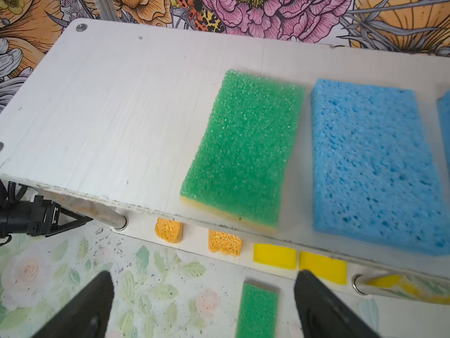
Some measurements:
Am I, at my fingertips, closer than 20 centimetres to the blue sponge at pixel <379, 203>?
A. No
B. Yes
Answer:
B. Yes
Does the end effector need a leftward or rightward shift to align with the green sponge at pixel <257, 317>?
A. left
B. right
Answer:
B. right
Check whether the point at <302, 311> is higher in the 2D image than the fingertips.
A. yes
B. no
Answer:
B. no
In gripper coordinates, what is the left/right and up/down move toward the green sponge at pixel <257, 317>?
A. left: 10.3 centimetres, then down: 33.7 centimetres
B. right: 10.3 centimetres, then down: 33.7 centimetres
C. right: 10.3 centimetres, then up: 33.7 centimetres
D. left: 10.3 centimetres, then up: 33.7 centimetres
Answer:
B. right: 10.3 centimetres, then down: 33.7 centimetres
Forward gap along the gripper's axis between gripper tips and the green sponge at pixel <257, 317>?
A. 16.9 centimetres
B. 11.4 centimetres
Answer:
A. 16.9 centimetres
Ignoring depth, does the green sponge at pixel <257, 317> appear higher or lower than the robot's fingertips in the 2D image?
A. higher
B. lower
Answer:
B. lower
